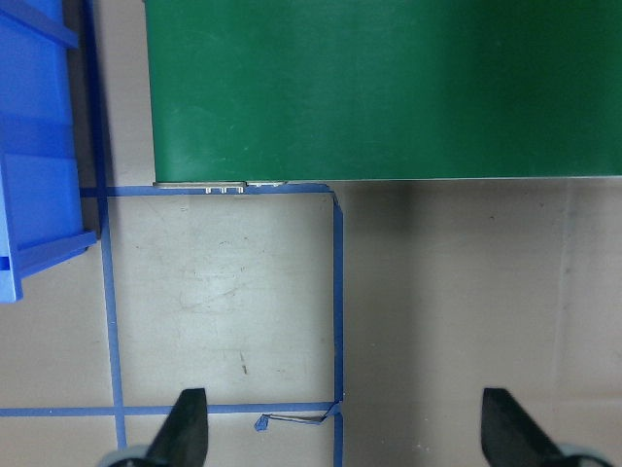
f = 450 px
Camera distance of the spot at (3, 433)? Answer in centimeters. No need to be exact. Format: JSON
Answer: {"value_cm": 49}
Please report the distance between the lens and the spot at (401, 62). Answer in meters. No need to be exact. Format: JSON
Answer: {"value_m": 0.37}
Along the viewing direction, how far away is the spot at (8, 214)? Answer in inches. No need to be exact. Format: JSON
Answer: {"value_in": 13}
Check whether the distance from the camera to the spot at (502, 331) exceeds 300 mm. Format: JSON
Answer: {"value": true}
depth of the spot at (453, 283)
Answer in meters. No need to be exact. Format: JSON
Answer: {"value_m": 0.48}
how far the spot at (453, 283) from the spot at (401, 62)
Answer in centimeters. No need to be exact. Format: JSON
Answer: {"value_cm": 23}
